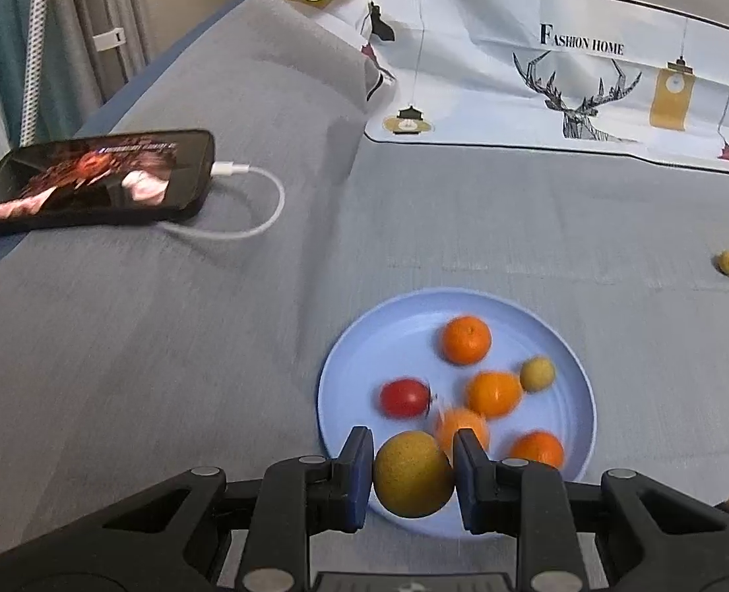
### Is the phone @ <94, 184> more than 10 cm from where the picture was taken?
Yep

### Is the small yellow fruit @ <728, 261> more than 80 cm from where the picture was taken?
Nope

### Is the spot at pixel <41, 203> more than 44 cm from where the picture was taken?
Nope

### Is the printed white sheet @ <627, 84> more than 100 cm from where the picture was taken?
Nope

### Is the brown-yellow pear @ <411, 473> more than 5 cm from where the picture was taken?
Yep

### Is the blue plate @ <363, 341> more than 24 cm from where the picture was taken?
Yep

